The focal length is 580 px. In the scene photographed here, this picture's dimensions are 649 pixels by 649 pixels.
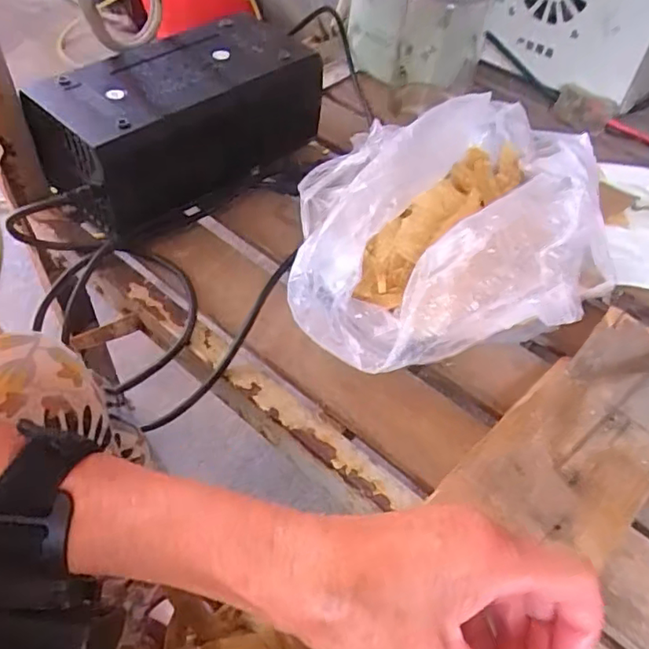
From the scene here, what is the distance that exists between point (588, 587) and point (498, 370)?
19.0 centimetres

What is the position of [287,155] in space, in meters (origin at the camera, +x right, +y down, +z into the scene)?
(-0.034, -0.153, 0.525)

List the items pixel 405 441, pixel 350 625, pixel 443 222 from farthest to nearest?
pixel 443 222 > pixel 405 441 > pixel 350 625

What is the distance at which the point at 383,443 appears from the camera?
348 mm

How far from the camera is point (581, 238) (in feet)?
1.174

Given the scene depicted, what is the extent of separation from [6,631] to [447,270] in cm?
28.3

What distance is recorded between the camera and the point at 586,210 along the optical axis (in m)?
0.357

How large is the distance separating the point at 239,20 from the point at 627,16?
34.5 cm

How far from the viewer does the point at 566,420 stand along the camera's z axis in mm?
349

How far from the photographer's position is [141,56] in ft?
1.446

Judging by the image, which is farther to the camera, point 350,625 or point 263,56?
point 263,56

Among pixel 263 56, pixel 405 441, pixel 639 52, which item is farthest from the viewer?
pixel 639 52

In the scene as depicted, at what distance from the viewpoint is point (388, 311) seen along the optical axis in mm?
387

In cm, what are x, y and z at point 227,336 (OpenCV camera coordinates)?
(-6.6, 0.8, 39.5)

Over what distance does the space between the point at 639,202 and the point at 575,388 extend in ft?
0.766

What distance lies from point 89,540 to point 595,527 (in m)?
0.251

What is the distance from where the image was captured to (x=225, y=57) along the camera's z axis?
46.0cm

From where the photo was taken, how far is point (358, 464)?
1.111 feet

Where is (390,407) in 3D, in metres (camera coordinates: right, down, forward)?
(0.042, 0.052, 0.367)

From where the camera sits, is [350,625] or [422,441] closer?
[350,625]

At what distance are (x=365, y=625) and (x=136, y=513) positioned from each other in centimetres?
8.6

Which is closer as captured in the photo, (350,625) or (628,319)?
(350,625)

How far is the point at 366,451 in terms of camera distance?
346 millimetres
